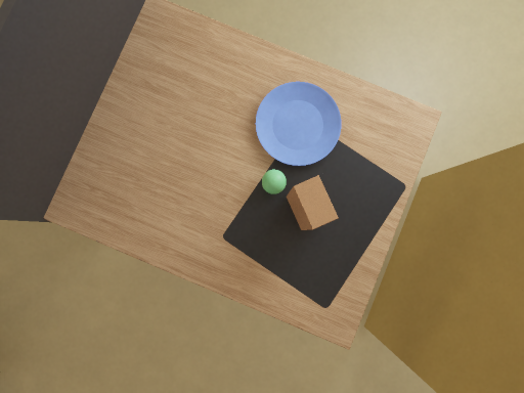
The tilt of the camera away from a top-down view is 5°.
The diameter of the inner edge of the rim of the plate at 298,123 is 9.3 inches.
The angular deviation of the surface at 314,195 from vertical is 90°.
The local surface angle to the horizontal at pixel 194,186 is 0°.
